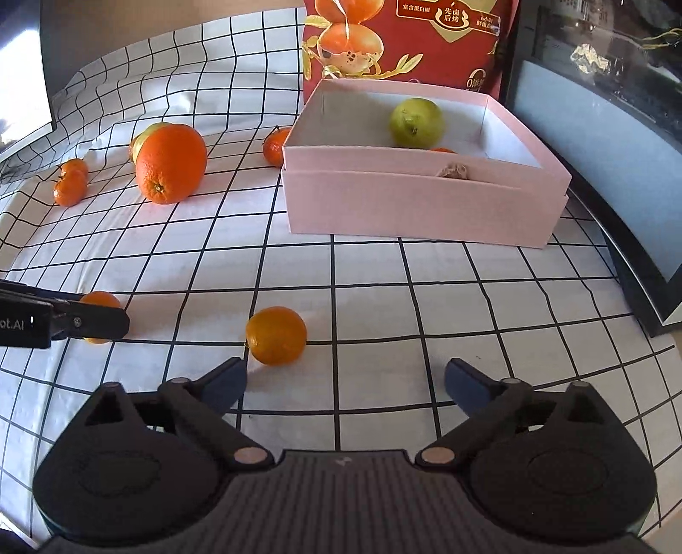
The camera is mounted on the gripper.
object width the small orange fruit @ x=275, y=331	3 centimeters
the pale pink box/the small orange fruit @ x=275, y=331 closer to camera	the small orange fruit
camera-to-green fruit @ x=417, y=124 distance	27 centimeters
